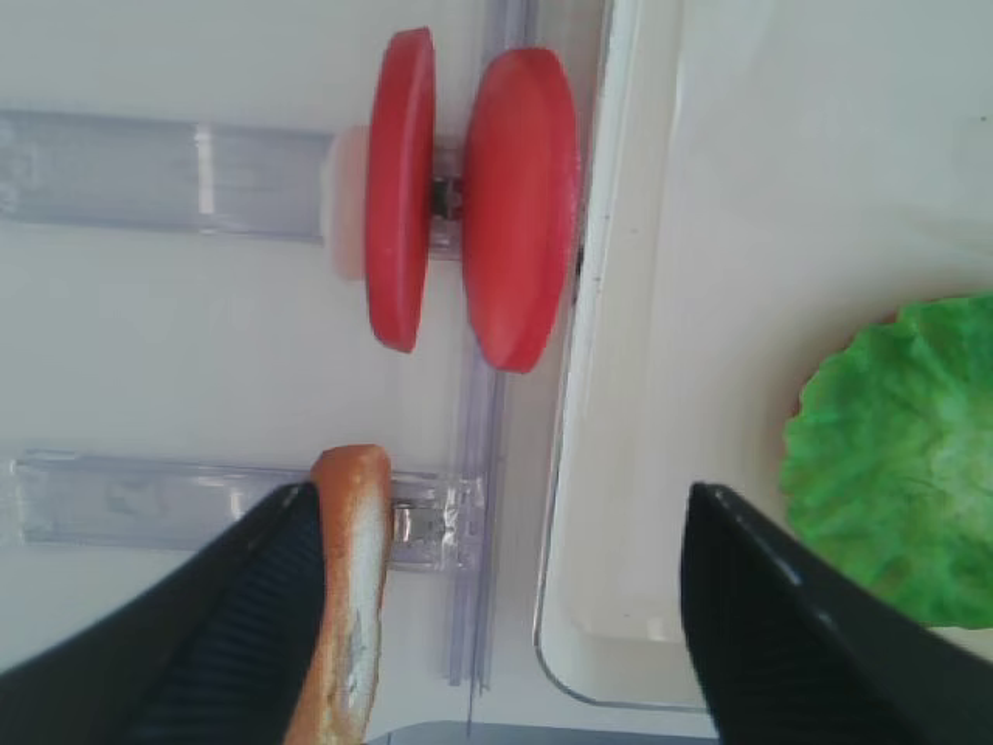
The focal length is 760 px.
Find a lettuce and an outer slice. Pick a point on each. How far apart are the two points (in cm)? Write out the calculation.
Lettuce: pixel (888, 466), depth ≈ 24.8 cm
Outer slice: pixel (522, 151), depth ≈ 16.9 cm
Gap in the image plane ≈ 14.7 cm
Depth gap = 24.8 - 16.9 = 7.9 cm
Total distance = √(gap in the image plane² + depth gap²) = √(14.7² + 7.9²) = 16.7 cm
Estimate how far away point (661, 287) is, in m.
0.253
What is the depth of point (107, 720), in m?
0.060
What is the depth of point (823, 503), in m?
0.249
